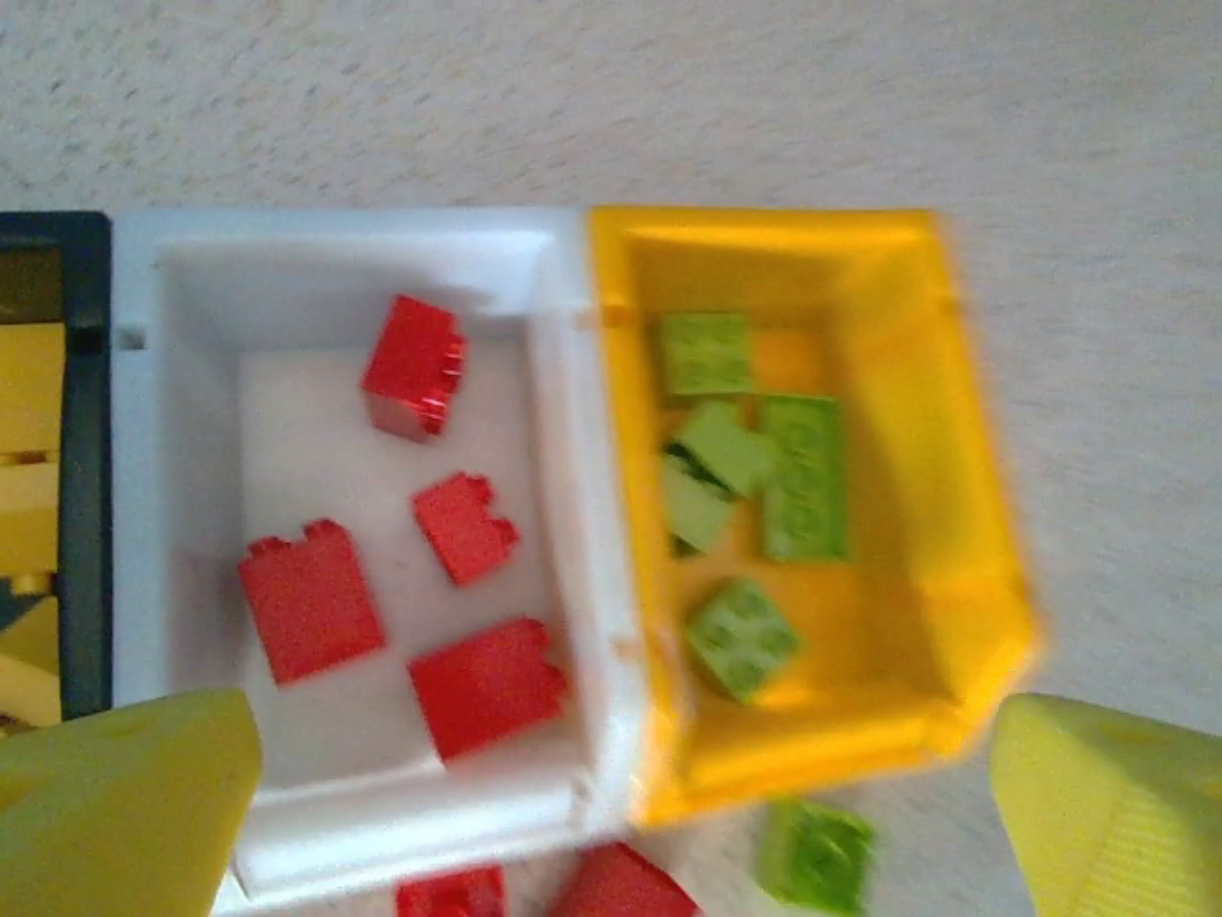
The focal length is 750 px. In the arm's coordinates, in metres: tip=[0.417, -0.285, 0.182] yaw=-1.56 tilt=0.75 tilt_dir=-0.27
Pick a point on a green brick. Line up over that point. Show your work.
Green brick: at (739, 635)
Spot straight below the gripper: (507, 678)
Error right in the picture ≈ 0.079 m
Error up in the picture ≈ 0.013 m
Picture right, in the arm's axes = (cos(yaw), sin(yaw)) = (cos(-1.56), sin(-1.56)) = (0.011, -1.000)
Picture up, in the arm's axes = (-sin(yaw), cos(yaw)) = (1.000, 0.011)
Move = error right * picture right + error up * picture up = 0.079 * (0.011, -1.000) + 0.013 * (1.000, 0.011) = (0.014, -0.079) m
New position = tip + move = (0.417, -0.285) + (0.014, -0.079) = (0.431, -0.364) m
Length of the move = sqrt(0.014^2 + (-0.079)^2) = 0.080 m
Lined up before moving (within 0.02 m)? 0.080 >= 0.02, so no
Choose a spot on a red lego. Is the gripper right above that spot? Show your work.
Red lego: at (308, 593)
Spot straight below the gripper: (507, 678)
Error right in the picture ≈ -0.059 m
Error up in the picture ≈ 0.024 m
Picture right, in the arm's axes = (cos(yaw), sin(yaw)) = (cos(-1.56), sin(-1.56)) = (0.011, -1.000)
Picture up, in the arm's axes = (-sin(yaw), cos(yaw)) = (1.000, 0.011)
Move = error right * picture right + error up * picture up = -0.059 * (0.011, -1.000) + 0.024 * (1.000, 0.011) = (0.023, 0.059) m
New position = tip + move = (0.417, -0.285) + (0.023, 0.059) = (0.440, -0.226) m
Length of the move = sqrt(0.023^2 + 0.059^2) = 0.063 m
Lined up (within 0.02 m)? 0.063 >= 0.02, so no
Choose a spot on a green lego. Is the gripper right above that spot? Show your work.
Green lego: at (812, 864)
Spot straight below the gripper: (507, 678)
Error right in the picture ≈ 0.103 m
Error up in the picture ≈ -0.061 m
Picture right, in the arm's axes = (cos(yaw), sin(yaw)) = (cos(-1.56), sin(-1.56)) = (0.011, -1.000)
Picture up, in the arm's axes = (-sin(yaw), cos(yaw)) = (1.000, 0.011)
Move = error right * picture right + error up * picture up = 0.103 * (0.011, -1.000) + (-0.061) * (1.000, 0.011) = (-0.060, -0.104) m
New position = tip + move = (0.417, -0.285) + (-0.060, -0.104) = (0.357, -0.389) m
Length of the move = sqrt((-0.060)^2 + (-0.104)^2) = 0.120 m
Lined up (within 0.02 m)? 0.120 >= 0.02, so no
